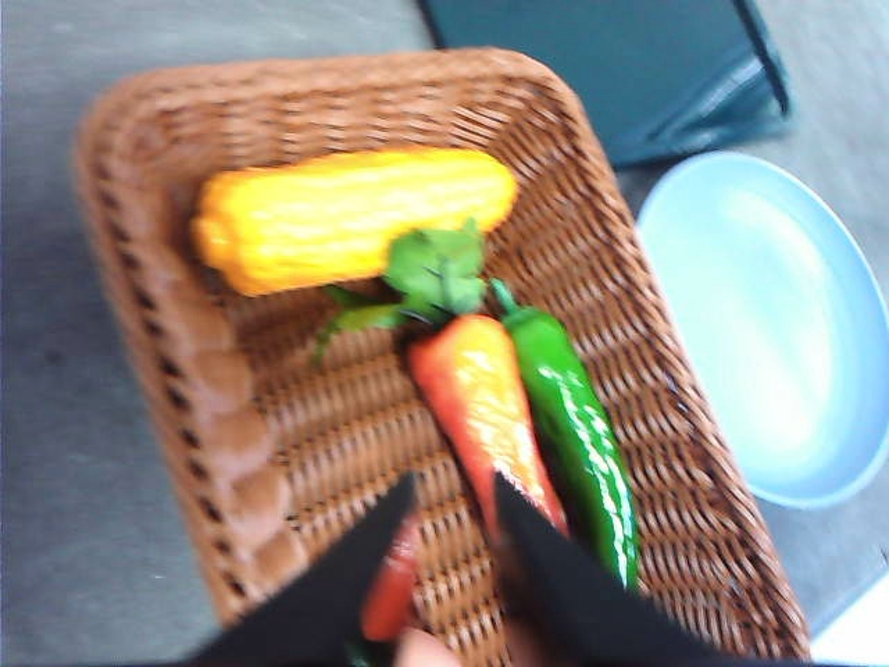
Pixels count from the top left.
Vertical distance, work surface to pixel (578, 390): 4.5 centimetres.
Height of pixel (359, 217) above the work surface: 5.7 centimetres.
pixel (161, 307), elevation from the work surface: 6.5 centimetres.
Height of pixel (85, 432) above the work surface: 0.0 centimetres.
